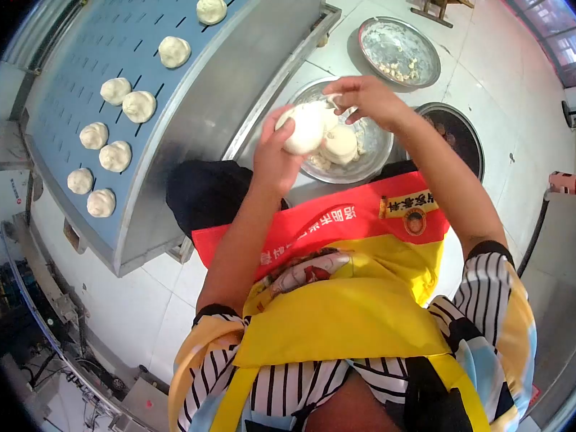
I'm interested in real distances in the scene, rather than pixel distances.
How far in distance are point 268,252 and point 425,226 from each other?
0.339 meters

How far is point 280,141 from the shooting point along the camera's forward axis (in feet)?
0.925

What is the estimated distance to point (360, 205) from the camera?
484 millimetres

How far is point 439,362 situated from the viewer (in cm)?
13.8

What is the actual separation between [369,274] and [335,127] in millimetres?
573

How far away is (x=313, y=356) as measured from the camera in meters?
0.172

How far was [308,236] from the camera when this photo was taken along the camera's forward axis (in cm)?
46.0

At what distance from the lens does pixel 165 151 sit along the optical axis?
37.2cm

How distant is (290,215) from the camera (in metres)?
0.509

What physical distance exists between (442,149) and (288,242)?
354mm

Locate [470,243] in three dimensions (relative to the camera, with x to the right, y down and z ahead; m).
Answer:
(0.257, 0.040, 0.232)

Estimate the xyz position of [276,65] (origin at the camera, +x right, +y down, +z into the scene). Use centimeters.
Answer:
(-4.6, -50.9, 62.1)

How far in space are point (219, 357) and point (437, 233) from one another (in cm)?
44.3

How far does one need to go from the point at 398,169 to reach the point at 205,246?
54.3 cm

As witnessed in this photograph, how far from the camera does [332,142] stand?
0.736 meters

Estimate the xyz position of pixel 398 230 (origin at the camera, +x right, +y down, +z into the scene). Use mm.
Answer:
(242, 32, 441)

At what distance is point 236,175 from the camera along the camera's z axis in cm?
47.6
